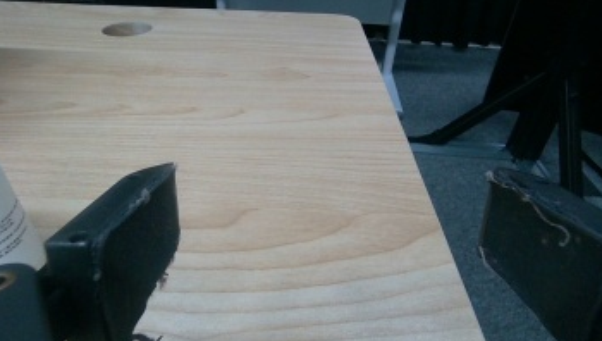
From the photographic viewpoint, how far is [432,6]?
65.19 inches

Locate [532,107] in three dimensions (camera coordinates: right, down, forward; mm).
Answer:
(694, -189, 1133)

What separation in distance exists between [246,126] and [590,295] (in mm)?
199

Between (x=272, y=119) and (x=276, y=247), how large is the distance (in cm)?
10.9

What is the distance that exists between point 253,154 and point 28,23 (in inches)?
13.61

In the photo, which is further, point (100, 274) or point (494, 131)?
point (494, 131)

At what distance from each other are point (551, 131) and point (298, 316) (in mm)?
1263

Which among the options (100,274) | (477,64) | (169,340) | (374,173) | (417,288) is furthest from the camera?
(477,64)

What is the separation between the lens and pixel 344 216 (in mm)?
180

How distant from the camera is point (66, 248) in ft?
0.20

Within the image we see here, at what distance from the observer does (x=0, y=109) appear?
0.24 meters

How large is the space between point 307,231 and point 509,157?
1.27 meters

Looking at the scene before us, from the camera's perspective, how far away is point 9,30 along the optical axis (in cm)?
36.8

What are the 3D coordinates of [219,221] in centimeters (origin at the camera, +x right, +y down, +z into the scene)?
(-3.8, 2.4, 17.2)

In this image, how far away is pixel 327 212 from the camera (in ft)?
0.59

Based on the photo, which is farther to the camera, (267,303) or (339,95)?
(339,95)

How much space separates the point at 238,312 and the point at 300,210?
0.06 metres

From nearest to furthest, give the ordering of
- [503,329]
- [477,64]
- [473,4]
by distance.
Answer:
[503,329], [473,4], [477,64]

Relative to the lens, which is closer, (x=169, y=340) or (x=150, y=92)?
(x=169, y=340)

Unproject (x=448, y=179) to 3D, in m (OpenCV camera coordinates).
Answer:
(0.446, 0.029, 1.144)

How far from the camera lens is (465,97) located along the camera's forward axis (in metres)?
1.57

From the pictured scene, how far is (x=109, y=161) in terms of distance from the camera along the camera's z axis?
0.670 ft

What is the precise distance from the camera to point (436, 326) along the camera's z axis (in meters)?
0.14
